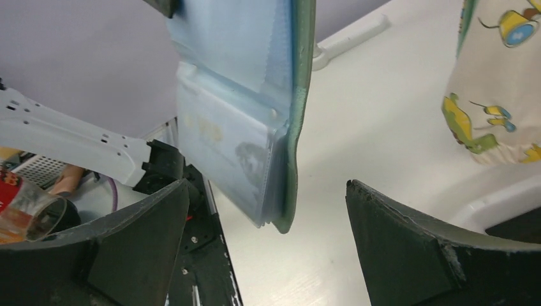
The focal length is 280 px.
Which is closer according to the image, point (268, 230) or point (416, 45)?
point (268, 230)

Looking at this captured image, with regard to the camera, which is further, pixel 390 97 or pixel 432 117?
pixel 390 97

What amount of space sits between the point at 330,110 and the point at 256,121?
0.45m

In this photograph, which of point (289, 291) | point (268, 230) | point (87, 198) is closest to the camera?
point (289, 291)

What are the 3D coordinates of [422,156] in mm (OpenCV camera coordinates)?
(237, 4, 423)

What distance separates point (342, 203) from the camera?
1.409 ft

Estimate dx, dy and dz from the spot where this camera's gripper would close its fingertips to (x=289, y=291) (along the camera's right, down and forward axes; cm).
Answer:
(3.0, 17.4, 23.3)

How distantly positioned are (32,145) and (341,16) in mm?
708

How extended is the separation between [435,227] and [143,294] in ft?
0.32

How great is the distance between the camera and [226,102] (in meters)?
0.14

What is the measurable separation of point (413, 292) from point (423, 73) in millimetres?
538

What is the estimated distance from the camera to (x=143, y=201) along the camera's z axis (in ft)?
0.36

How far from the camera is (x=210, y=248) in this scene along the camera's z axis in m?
0.47

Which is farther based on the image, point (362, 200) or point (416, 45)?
point (416, 45)

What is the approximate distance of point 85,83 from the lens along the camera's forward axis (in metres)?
0.63

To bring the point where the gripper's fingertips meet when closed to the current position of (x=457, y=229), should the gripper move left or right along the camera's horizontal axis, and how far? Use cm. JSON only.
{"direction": "right", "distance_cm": 5.8}

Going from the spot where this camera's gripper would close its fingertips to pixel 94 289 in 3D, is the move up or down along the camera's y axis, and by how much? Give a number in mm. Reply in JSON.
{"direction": "down", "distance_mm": 18}

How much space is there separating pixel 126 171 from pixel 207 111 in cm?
31.0

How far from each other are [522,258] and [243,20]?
10.8 cm

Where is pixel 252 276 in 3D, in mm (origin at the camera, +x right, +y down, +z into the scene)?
(-24, 185, 415)

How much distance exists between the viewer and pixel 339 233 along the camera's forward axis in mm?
404

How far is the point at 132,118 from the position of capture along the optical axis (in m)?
0.72

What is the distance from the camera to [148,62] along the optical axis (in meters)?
0.65

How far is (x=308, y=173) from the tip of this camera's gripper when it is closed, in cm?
34.3

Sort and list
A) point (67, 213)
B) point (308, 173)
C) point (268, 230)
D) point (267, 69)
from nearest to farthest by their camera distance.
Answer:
point (267, 69) → point (268, 230) → point (308, 173) → point (67, 213)

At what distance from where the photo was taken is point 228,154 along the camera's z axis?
5.94 inches

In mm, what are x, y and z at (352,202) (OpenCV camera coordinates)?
(42, 24, 137)
